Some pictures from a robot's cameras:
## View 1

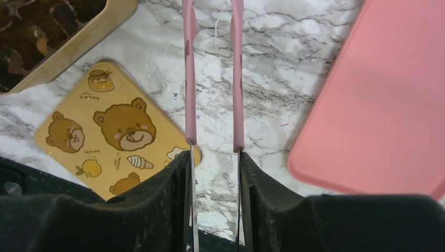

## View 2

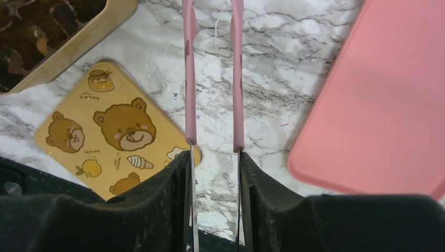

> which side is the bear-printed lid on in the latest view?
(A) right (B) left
B
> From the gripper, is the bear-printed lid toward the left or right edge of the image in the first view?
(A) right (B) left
B
